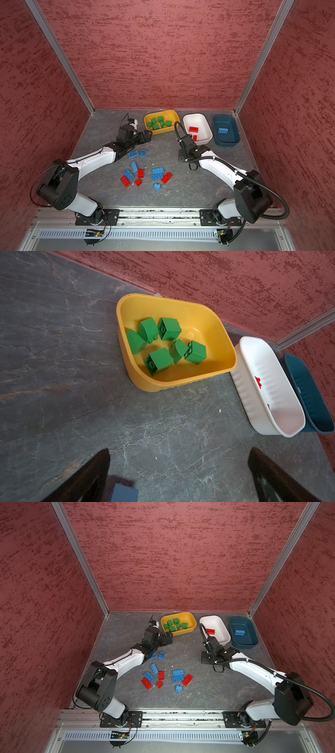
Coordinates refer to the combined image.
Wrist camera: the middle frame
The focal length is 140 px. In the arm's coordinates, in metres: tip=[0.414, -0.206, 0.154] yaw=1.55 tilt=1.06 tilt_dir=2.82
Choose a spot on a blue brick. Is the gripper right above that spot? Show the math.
Blue brick: at (124, 492)
Where the gripper would land: (130, 459)
Gap right in the picture ~ -0.005 m
Gap up in the picture ~ -0.033 m
Picture right, in the arm's axes = (cos(yaw), sin(yaw)) = (cos(1.55), sin(1.55)) = (0.021, 1.000)
Picture up, in the arm's axes = (-sin(yaw), cos(yaw)) = (-1.000, 0.021)
Move = gap right * picture right + gap up * picture up = -0.005 * (0.021, 1.000) + (-0.033) * (-1.000, 0.021) = (0.033, -0.006) m
New position = tip + move = (0.414, -0.206) + (0.033, -0.006) = (0.447, -0.212) m
Distance to move = sqrt(0.033**2 + (-0.006)**2) = 0.034 m
Lined up (within 0.02 m)? 0.034 >= 0.02, so no
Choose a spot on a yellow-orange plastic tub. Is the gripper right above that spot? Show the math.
Yellow-orange plastic tub: at (175, 383)
Where the gripper would land: (130, 459)
Gap right in the picture ~ 0.036 m
Gap up in the picture ~ 0.092 m
Picture right, in the arm's axes = (cos(yaw), sin(yaw)) = (cos(1.55), sin(1.55)) = (0.021, 1.000)
Picture up, in the arm's axes = (-sin(yaw), cos(yaw)) = (-1.000, 0.021)
Move = gap right * picture right + gap up * picture up = 0.036 * (0.021, 1.000) + 0.092 * (-1.000, 0.021) = (-0.091, 0.038) m
New position = tip + move = (0.414, -0.206) + (-0.091, 0.038) = (0.323, -0.168) m
Distance to move = sqrt((-0.091)**2 + 0.038**2) = 0.099 m
Lined up (within 0.02 m)? 0.099 >= 0.02, so no
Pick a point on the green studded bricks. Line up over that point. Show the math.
Green studded bricks: at (166, 329)
Where the gripper would land: (130, 459)
Gap right in the picture ~ 0.028 m
Gap up in the picture ~ 0.220 m
Picture right, in the arm's axes = (cos(yaw), sin(yaw)) = (cos(1.55), sin(1.55)) = (0.021, 1.000)
Picture up, in the arm's axes = (-sin(yaw), cos(yaw)) = (-1.000, 0.021)
Move = gap right * picture right + gap up * picture up = 0.028 * (0.021, 1.000) + 0.220 * (-1.000, 0.021) = (-0.219, 0.033) m
New position = tip + move = (0.414, -0.206) + (-0.219, 0.033) = (0.195, -0.173) m
Distance to move = sqrt((-0.219)**2 + 0.033**2) = 0.221 m
Lined up before the move (within 0.02 m)? 0.221 >= 0.02, so no
